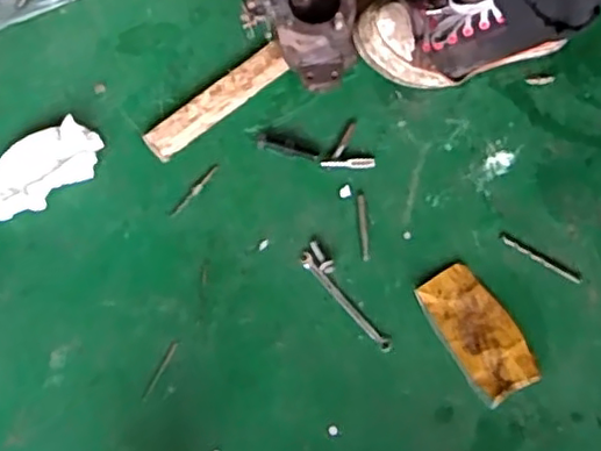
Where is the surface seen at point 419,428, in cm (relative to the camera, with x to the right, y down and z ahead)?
(11.5, 19.6, 69.9)

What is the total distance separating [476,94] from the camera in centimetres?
80.8

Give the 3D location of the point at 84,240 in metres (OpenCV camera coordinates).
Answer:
(-0.226, 0.015, 0.759)

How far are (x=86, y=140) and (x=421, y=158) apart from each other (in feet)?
1.190

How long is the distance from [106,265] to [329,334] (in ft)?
0.794

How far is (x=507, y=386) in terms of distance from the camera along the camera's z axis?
703 millimetres

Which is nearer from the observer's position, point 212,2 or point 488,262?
point 488,262

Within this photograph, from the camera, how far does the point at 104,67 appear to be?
32.60 inches

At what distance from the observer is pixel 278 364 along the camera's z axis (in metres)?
0.722

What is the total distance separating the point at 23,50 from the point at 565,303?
0.658m

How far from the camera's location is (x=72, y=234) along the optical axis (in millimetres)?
760

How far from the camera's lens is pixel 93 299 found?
29.29 inches

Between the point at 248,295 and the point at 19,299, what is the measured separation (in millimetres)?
237

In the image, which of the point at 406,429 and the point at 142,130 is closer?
the point at 406,429

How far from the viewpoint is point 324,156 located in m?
0.781

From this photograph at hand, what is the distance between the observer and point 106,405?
71.1 cm

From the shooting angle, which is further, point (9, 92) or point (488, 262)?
point (9, 92)

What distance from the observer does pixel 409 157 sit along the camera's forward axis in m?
0.785

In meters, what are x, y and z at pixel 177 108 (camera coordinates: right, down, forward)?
(-0.137, -0.130, 0.807)

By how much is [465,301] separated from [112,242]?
1.214 ft

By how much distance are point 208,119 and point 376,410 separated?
0.357 meters
